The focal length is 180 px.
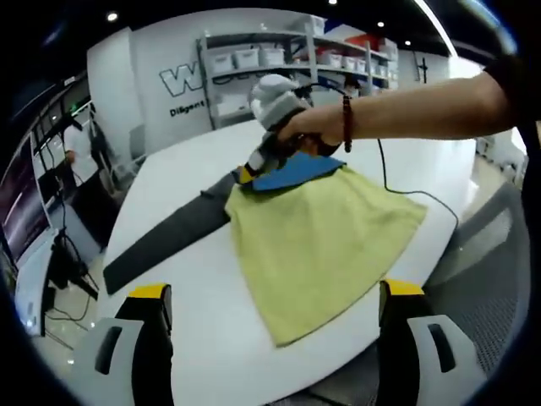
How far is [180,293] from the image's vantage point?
0.701ft

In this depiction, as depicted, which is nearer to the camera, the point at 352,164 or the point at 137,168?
the point at 352,164

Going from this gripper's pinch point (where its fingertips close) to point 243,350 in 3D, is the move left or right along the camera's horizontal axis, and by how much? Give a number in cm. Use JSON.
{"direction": "left", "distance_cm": 3.3}

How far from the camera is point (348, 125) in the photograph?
19.1 centimetres

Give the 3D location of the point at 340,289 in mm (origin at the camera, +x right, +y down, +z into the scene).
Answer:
(84, 111, 199)

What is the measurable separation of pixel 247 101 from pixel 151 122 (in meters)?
1.395

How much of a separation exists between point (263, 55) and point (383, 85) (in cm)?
339.7

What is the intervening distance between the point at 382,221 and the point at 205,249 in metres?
0.313

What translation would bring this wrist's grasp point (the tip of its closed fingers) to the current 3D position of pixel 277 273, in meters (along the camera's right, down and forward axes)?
(0.008, 0.046, 0.108)

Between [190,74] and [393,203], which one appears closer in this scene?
[393,203]

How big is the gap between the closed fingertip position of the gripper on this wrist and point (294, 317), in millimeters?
104

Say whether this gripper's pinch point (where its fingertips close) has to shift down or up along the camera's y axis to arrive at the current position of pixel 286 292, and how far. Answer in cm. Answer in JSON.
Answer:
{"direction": "down", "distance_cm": 6.3}

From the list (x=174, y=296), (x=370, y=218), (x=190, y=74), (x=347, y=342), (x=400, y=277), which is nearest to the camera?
(x=347, y=342)

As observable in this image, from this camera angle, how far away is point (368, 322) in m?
0.155

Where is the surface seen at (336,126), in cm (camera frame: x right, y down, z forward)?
(7.8, -9.6, 20.2)

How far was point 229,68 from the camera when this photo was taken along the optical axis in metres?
1.662

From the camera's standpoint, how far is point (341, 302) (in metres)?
0.185

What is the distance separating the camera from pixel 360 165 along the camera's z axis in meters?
0.451

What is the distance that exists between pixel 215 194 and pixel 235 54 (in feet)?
7.014

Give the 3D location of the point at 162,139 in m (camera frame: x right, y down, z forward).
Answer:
(-1.596, -0.900, 2.105)

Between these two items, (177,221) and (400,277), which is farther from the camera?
(177,221)

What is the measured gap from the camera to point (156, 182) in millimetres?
539

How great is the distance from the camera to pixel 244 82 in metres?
2.291

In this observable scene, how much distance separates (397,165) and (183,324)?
0.616 meters

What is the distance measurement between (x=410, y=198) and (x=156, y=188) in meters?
0.715

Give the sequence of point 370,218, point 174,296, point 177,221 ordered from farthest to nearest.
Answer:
point 177,221 → point 370,218 → point 174,296

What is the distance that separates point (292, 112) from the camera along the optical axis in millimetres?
225
